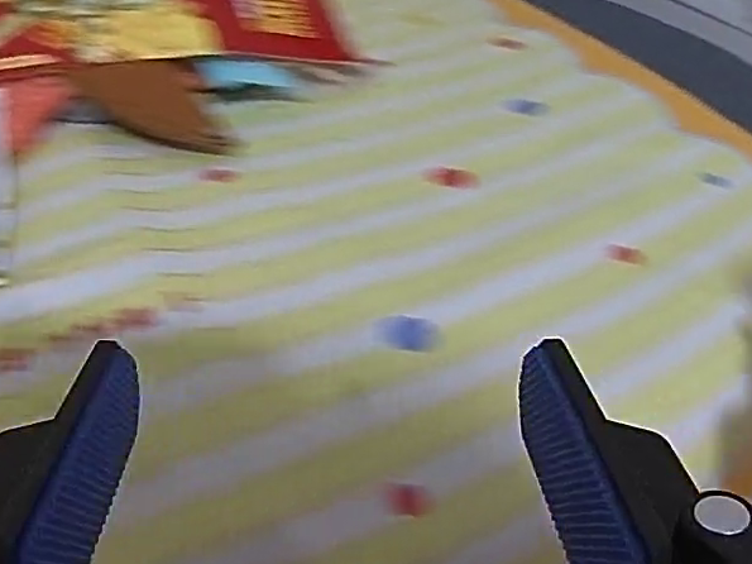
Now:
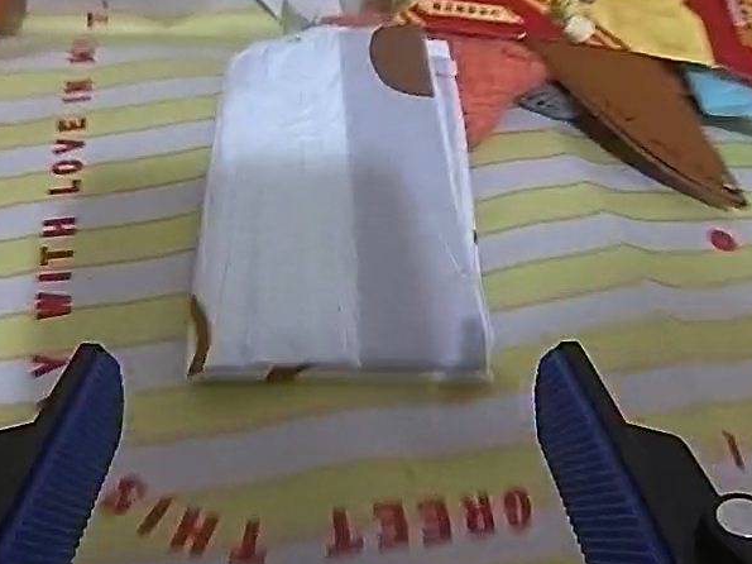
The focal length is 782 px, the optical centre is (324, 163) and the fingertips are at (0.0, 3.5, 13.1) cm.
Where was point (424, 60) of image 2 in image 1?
out of view
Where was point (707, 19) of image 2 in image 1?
[219, 20]
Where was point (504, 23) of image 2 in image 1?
[39, 65]
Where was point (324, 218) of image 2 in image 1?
out of view
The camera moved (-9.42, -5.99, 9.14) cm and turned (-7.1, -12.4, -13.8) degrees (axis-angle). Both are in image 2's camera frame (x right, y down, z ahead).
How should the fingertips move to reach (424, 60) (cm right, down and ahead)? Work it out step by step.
In image 1: out of view, so can't triangulate
Estimated depth ≈ 23.0 cm
Right of the camera = (x − centre x) × depth ÷ focal length = (424 − 324) × 23.0 ÷ 782 = 2.9 cm
Down from the camera = (y − centre y) × depth ÷ focal length = (60 − 163) × 23.0 ÷ 782 = -3.0 cm
From the fingertips = (right, down, depth) − fingertips = (2.9, -3.0, 23.0) − (0.0, 3.5, 13.1) = (2.9, -6.5, 9.9) cm
If I closed now, would that point be between the fingertips? no
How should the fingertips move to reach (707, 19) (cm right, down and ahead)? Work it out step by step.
In image 1: (219, 20)
Lens distortion: too large to triangulate
Estimated depth ≈ 26.4 cm
Right of the camera ≈ 14.3 cm
Down from the camera ≈ -5.4 cm
From the fingertips = (right, down, depth) − fingertips = (14.3, -5.4, 26.4) − (0.0, 3.5, 13.1) = (14.3, -8.9, 13.3) cm
If I closed now, would that point be between the fingertips? no
